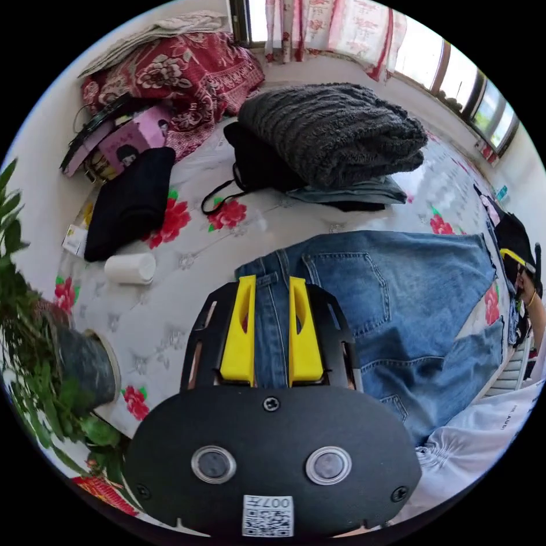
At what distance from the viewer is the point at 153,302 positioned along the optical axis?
0.267m

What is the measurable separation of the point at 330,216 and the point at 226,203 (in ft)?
0.736

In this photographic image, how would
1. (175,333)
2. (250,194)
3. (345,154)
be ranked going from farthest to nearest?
(250,194), (175,333), (345,154)

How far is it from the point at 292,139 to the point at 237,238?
19.5cm

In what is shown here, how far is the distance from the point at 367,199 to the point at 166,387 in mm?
570

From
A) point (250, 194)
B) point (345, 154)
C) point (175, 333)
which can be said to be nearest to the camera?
point (345, 154)

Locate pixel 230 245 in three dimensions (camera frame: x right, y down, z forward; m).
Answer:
(-0.081, -0.051, 0.298)

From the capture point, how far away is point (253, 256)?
0.950ft

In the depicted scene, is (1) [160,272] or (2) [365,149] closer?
(2) [365,149]

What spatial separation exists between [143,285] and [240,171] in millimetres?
330

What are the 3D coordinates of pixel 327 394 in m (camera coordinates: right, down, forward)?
(0.020, 0.044, 0.047)

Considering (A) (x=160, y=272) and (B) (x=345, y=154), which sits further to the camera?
(A) (x=160, y=272)

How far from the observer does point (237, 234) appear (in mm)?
305

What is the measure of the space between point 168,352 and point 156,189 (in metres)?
0.341

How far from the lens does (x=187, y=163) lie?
39.8 centimetres

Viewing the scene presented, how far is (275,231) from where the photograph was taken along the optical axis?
0.306m

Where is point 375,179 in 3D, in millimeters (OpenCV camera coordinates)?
(240, -222, 300)

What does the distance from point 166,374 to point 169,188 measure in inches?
17.74

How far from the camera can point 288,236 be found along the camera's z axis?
0.992 ft

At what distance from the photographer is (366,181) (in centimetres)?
30.6

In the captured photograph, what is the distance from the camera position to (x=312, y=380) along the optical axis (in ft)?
0.196

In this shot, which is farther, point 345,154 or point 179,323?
point 179,323

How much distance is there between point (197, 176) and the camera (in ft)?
1.212
